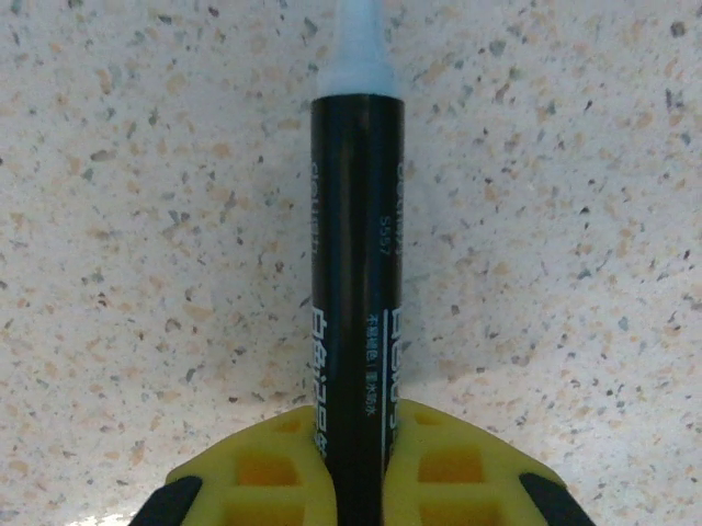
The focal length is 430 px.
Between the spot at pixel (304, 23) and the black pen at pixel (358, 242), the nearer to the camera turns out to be the black pen at pixel (358, 242).
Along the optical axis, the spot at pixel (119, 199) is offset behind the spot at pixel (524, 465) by 0.03 meters.
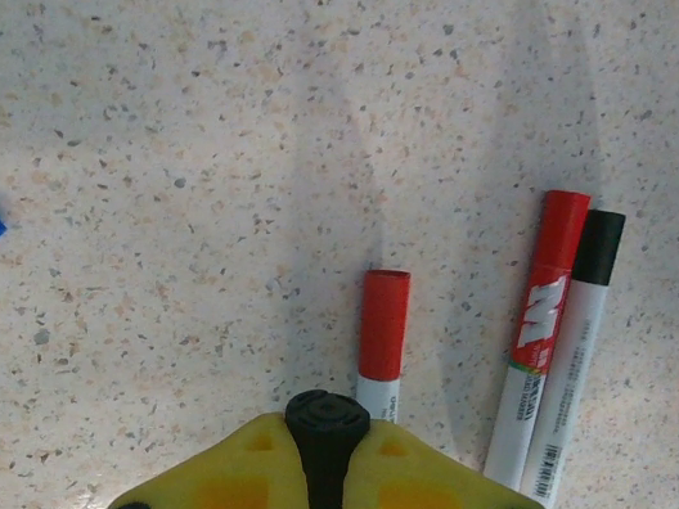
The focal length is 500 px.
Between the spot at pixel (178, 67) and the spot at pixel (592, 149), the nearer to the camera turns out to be the spot at pixel (178, 67).
